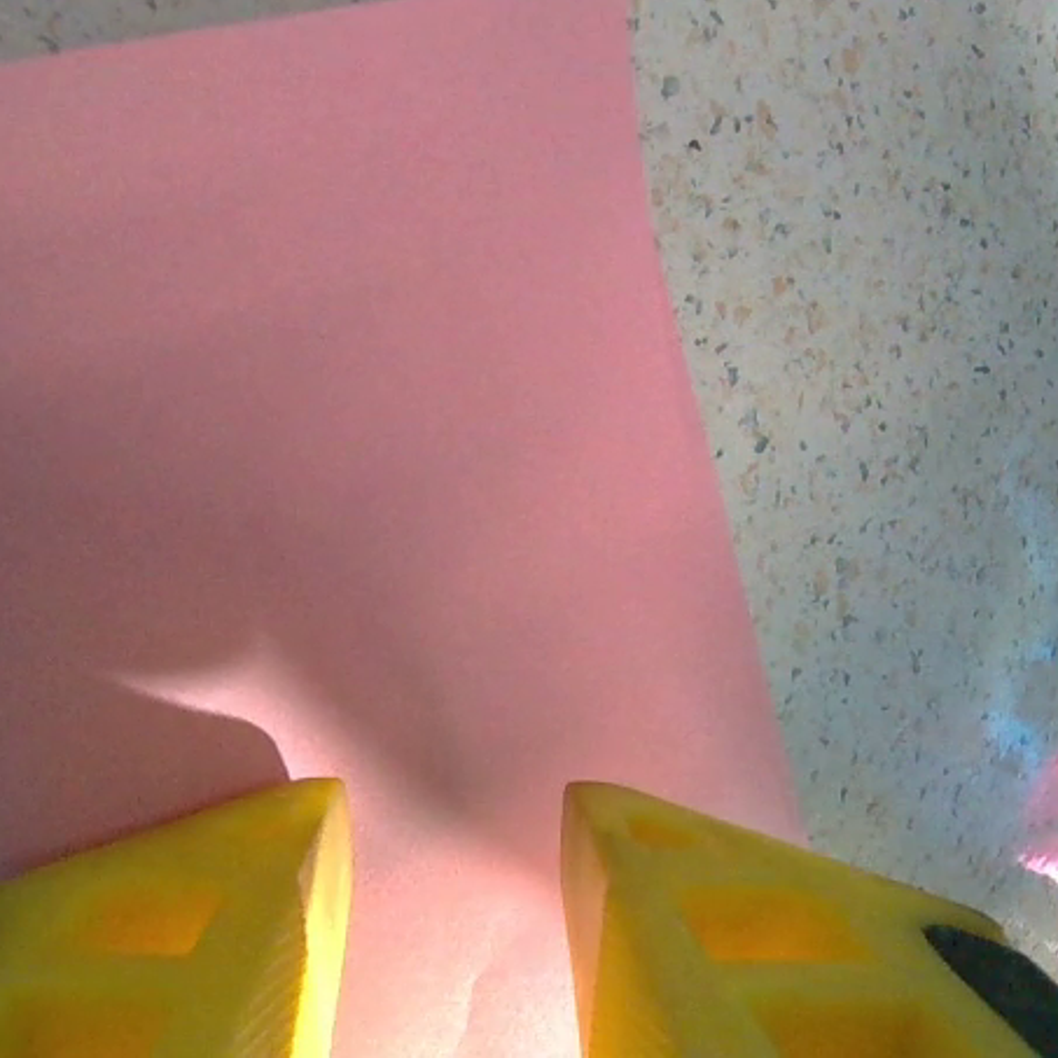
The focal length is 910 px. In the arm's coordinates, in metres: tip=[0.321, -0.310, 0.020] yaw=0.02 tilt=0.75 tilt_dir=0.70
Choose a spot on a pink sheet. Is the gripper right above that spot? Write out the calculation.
Pink sheet: pixel (202, 409)
Going straight down, the gripper lands at: (404, 804)
Error right in the picture ≈ -0.023 m
Error up in the picture ≈ 0.042 m
Picture right, in the arm's axes = (cos(yaw), sin(yaw)) = (cos(0.02), sin(0.02)) = (1.000, 0.020)
Picture up, in the arm's axes = (-sin(yaw), cos(yaw)) = (-0.020, 1.000)
Move = error right × picture right + error up × picture up = -0.023 × (1.000, 0.020) + 0.042 × (-0.020, 1.000) = (-0.024, 0.042) m
Goal = tip + move = (0.321, -0.310) + (-0.024, 0.042) = (0.297, -0.268) m
Length of the move = √((-0.024)² + 0.042²) = 0.048 m
Lined up (within 0.02 m)? 0.048 ≥ 0.02, so no
